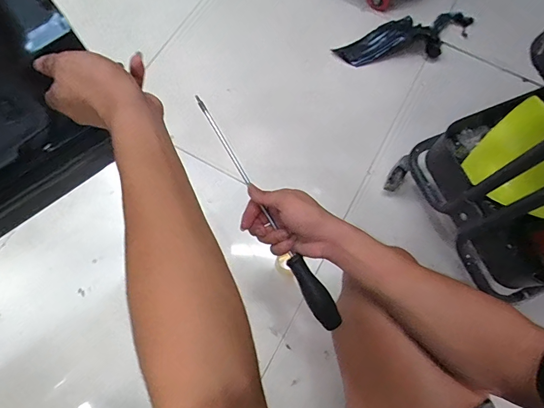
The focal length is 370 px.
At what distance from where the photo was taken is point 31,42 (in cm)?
35.3

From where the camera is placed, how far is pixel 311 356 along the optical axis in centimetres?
71.2

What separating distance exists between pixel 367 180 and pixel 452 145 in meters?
0.202

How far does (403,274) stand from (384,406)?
0.165 metres

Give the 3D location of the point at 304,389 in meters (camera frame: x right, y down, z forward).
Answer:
(0.061, 0.357, 0.701)

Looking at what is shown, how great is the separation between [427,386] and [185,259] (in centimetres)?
33.8

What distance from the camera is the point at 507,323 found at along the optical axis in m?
0.382

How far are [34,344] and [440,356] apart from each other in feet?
2.387

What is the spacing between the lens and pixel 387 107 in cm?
109.7

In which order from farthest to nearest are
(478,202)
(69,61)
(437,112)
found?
1. (437,112)
2. (478,202)
3. (69,61)

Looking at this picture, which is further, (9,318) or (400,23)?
(400,23)

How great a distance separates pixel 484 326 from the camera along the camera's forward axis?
38.7 cm

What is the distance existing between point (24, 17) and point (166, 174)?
0.706 feet

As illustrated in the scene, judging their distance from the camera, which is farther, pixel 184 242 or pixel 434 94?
pixel 434 94

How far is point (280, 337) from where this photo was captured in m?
0.724

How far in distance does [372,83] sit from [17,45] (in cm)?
87.6

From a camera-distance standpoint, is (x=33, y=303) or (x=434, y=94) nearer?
(x=33, y=303)

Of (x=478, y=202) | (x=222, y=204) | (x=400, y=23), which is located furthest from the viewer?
(x=400, y=23)

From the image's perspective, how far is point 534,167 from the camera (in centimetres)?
47.2

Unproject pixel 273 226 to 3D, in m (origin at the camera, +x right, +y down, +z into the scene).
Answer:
(0.002, 0.030, 0.496)

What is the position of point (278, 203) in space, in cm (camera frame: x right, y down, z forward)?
(0.8, -0.1, 45.6)

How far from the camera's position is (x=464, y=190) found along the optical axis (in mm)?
613

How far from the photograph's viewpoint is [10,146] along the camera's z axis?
1.284 ft
